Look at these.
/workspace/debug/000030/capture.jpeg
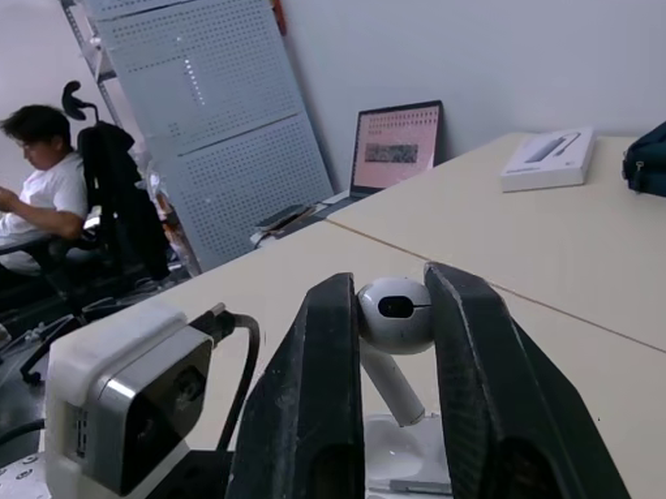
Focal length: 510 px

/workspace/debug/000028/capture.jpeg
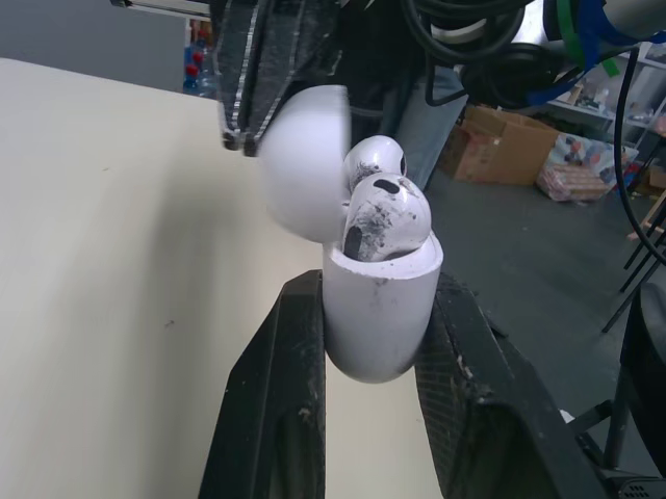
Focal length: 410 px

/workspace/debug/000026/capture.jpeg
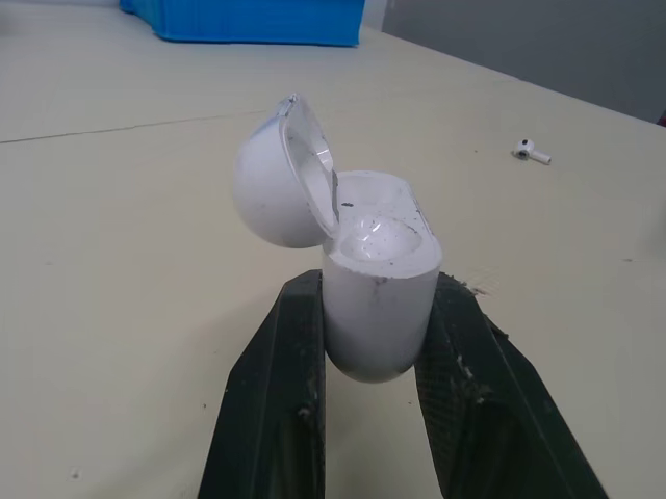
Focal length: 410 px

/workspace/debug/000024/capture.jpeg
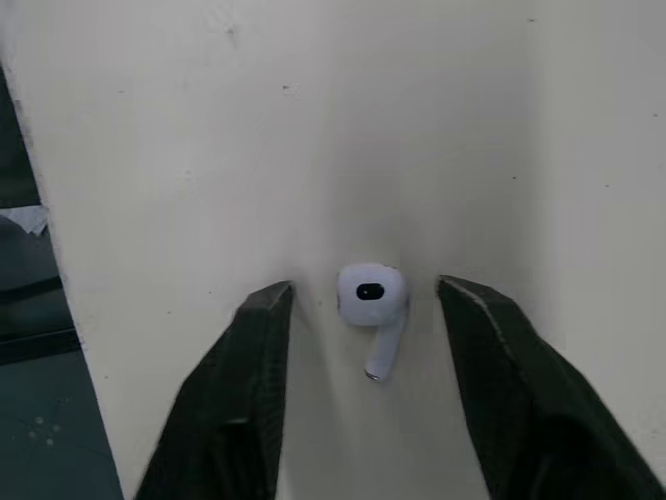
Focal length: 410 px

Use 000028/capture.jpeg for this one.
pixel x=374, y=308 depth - 0.065 metres
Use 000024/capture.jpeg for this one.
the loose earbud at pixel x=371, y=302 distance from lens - 0.101 metres
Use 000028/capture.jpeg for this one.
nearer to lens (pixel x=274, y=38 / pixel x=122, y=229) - pixel x=274, y=38
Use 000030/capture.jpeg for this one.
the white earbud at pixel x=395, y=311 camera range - 0.098 metres
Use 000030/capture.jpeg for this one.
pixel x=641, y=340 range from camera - 0.335 metres
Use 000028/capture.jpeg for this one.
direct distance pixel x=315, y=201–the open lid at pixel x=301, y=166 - 0.007 metres
